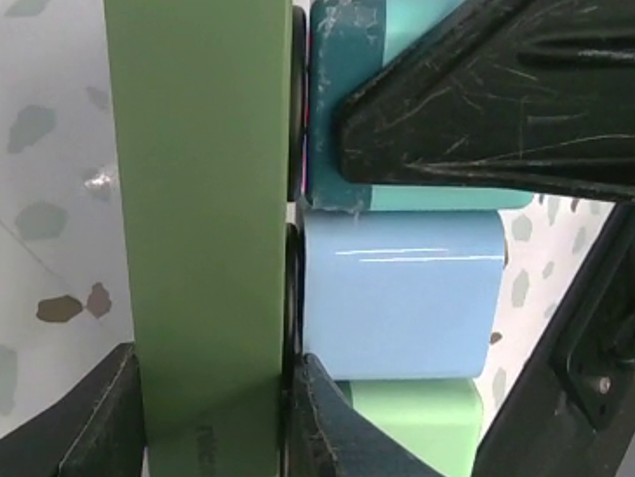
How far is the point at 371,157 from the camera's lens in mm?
122

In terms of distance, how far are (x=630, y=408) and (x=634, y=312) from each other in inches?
2.74

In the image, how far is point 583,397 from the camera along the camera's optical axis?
38.8cm

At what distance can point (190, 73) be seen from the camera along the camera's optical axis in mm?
106

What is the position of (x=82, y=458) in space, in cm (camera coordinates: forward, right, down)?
(8.4, -3.0, 2.8)

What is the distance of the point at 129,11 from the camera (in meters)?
0.101

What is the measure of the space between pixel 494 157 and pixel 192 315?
61 mm

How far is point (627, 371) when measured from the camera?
0.419 meters

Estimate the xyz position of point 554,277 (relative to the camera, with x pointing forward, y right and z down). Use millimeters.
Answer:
(379, 127, 21)

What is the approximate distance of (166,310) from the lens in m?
0.123

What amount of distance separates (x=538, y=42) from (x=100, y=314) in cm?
14.8

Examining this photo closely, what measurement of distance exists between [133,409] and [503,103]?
84mm

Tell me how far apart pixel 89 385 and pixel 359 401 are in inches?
2.60

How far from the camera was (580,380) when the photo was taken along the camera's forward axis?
38.4cm

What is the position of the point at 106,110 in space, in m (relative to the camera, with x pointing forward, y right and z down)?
(0.200, -0.064, -0.039)

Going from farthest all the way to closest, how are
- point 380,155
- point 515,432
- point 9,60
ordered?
point 515,432, point 9,60, point 380,155

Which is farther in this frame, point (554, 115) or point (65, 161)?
point (65, 161)

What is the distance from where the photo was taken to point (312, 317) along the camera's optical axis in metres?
0.145

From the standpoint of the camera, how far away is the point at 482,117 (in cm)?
11.7

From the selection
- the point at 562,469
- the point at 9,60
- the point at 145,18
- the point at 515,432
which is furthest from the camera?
the point at 562,469

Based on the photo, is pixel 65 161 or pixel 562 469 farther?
pixel 562 469

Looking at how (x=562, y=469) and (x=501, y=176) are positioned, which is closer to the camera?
(x=501, y=176)

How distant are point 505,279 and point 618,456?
0.166m
